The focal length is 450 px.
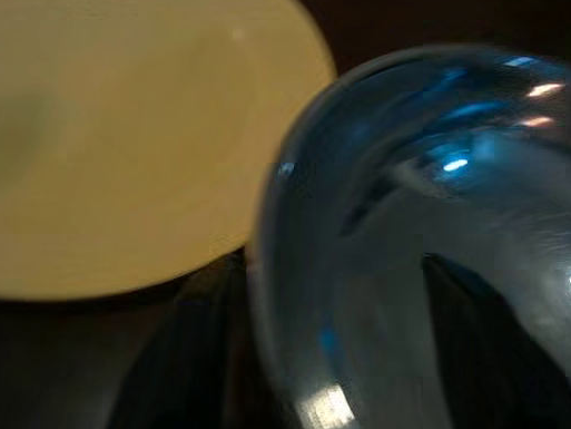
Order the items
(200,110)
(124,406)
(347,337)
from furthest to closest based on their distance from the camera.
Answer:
(200,110)
(347,337)
(124,406)

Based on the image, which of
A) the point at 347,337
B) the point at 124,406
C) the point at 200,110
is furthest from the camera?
the point at 200,110

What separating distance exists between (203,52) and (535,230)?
15.7cm

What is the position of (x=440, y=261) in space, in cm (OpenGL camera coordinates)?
(3.6, -1.1, -10.6)

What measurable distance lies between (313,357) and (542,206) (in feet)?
0.359

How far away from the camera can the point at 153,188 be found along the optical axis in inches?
6.44

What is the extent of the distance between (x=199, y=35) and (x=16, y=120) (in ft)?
0.292

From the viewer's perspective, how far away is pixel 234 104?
0.190 meters

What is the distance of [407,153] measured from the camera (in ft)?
0.553

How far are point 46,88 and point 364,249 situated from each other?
0.462 ft

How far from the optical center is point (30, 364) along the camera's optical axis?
0.424ft

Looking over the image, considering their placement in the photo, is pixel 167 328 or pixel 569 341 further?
pixel 569 341

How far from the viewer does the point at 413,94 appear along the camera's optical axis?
6.77 inches

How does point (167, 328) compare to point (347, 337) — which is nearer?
point (167, 328)

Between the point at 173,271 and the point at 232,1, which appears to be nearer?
the point at 173,271

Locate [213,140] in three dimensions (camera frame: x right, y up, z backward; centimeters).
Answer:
(-2.9, 2.9, -17.9)

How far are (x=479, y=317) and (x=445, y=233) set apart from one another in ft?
0.257

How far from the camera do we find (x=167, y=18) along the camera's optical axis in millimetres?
211

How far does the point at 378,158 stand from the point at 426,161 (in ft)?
0.061

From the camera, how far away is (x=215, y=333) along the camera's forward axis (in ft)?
0.262

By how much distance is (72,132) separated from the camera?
172mm

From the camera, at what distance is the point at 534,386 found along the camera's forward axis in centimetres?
7.4

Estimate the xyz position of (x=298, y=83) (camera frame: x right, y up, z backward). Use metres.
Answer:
(0.006, 0.056, -0.190)
